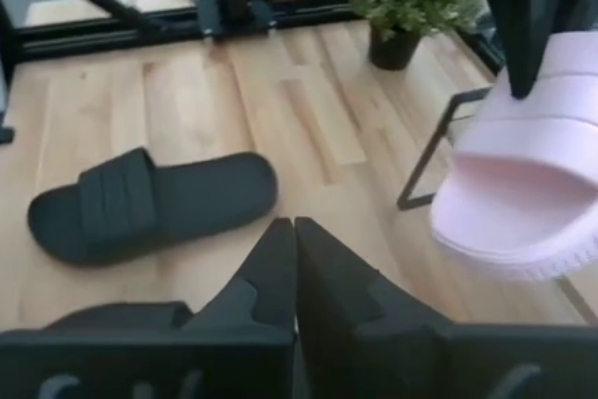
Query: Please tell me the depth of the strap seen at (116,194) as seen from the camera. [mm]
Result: approx. 457 millimeters
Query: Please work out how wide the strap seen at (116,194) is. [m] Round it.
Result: approx. 0.08 meters
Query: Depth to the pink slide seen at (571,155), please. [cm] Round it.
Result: approx. 20 centimeters
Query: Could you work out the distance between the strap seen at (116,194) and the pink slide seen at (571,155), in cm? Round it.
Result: approx. 39 centimeters
